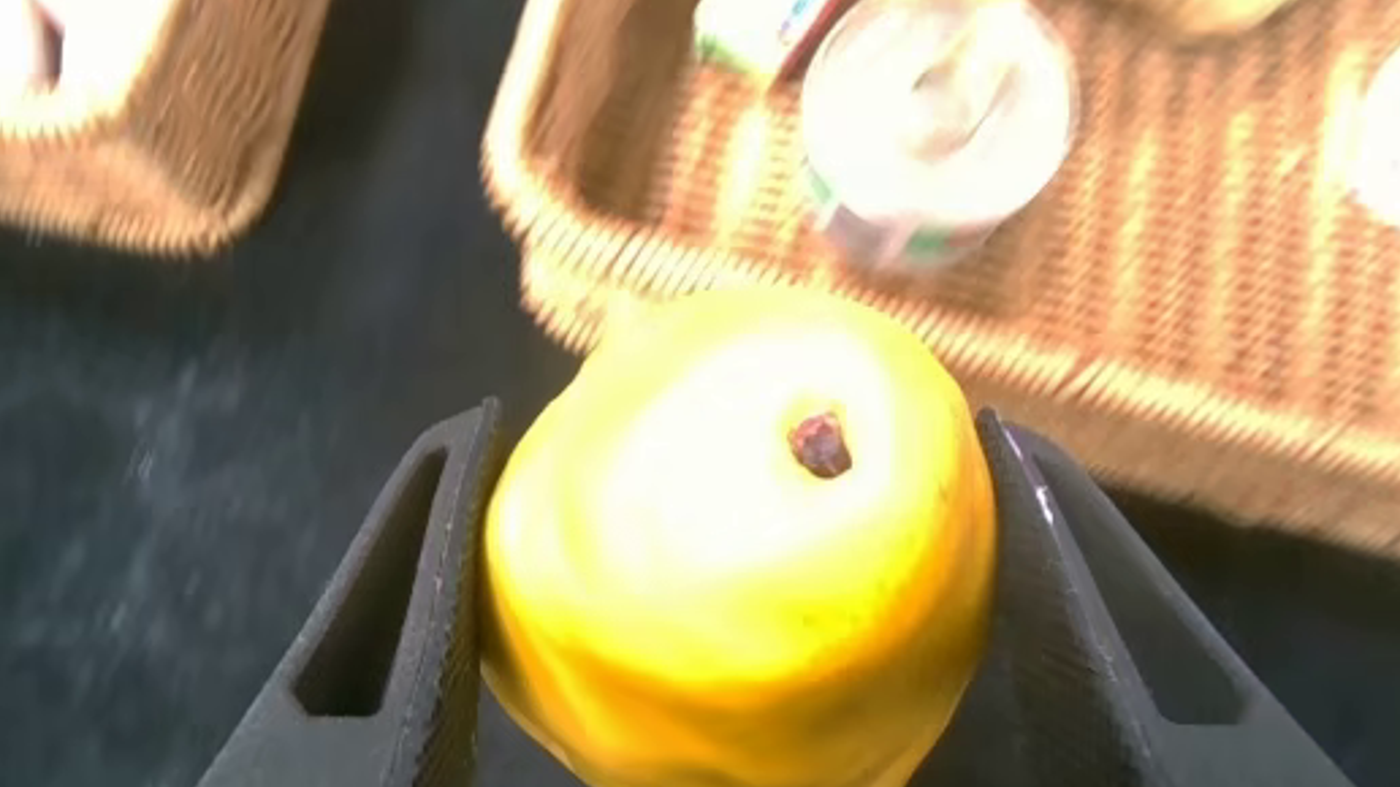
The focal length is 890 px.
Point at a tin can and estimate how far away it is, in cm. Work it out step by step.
Pixel: (929, 164)
Opposite edges: (804, 132), (1073, 132)
Size in the image = 1073 - 804 = 269 px
True size ≈ 6.8 cm
Distance = focal length × true size / size in the image = 890 × 6.8 / 269 = 22.5 cm
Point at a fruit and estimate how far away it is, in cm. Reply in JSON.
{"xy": [742, 533], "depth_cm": 9.5}
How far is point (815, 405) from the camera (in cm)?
10.1
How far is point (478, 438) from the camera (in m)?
0.122
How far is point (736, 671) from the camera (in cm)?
9.4
